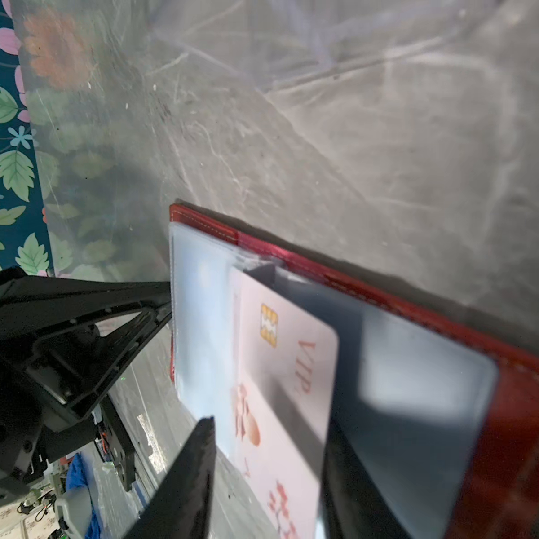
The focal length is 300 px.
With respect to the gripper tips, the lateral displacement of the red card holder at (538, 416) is 5.7 cm right.
